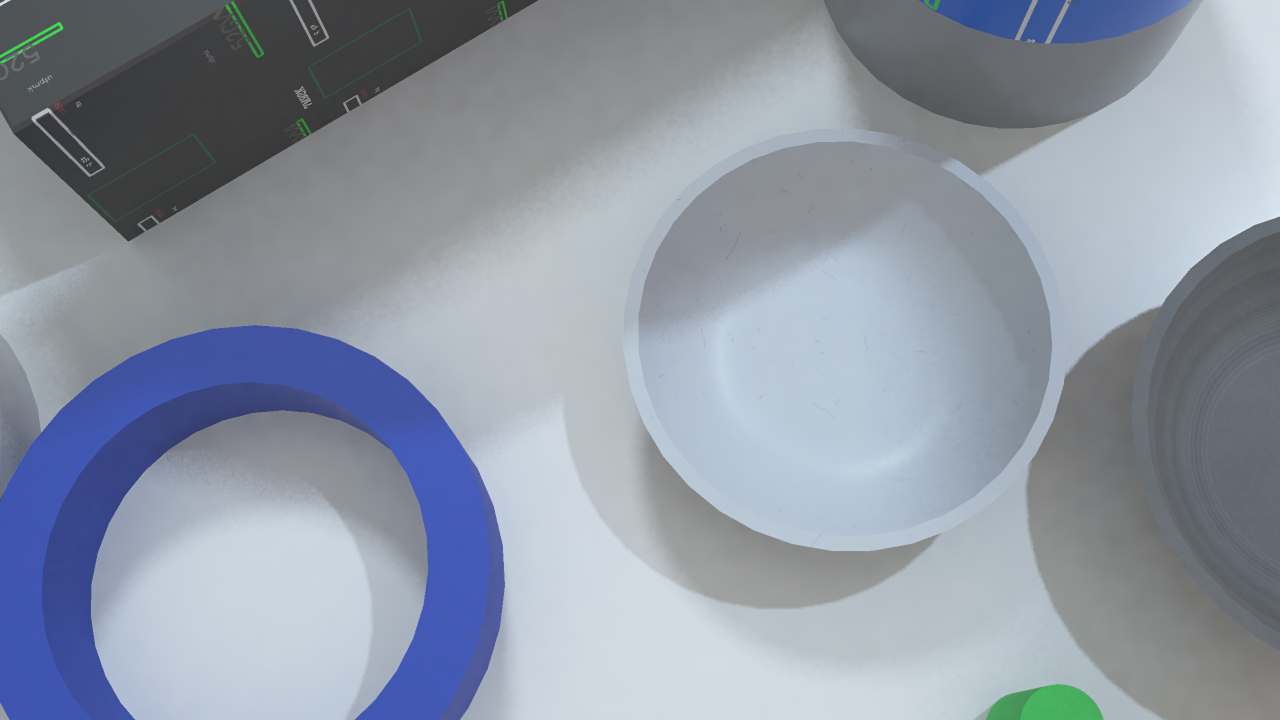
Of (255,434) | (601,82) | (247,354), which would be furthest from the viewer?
(601,82)

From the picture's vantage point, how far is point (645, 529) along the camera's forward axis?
30.2 centimetres

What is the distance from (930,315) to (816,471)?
0.043 meters

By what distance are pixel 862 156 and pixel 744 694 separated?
115 millimetres

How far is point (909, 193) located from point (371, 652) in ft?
0.491

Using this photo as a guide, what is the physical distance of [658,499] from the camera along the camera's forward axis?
0.996 feet

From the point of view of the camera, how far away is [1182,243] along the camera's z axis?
1.036 feet

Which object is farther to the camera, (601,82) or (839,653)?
(601,82)

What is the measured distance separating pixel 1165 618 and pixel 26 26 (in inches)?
10.06

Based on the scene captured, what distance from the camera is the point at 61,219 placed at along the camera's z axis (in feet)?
1.068

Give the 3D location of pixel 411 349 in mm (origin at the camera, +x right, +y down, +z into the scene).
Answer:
(-51, -2, 314)

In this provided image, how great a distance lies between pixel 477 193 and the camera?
1.064ft

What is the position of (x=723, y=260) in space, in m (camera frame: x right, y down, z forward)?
(0.018, -0.022, 0.309)

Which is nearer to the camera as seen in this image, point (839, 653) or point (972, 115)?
point (839, 653)

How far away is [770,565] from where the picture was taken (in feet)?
0.982

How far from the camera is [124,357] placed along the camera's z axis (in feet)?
1.037

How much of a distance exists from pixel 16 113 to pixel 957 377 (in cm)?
19.5

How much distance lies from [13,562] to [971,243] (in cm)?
20.6

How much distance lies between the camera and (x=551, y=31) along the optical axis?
33.5cm

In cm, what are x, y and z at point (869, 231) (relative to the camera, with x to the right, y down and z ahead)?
(5.0, -2.8, 31.2)

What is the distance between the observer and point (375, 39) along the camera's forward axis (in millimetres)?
311

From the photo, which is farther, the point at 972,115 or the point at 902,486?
the point at 972,115

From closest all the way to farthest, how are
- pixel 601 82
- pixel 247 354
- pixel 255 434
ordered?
1. pixel 247 354
2. pixel 255 434
3. pixel 601 82
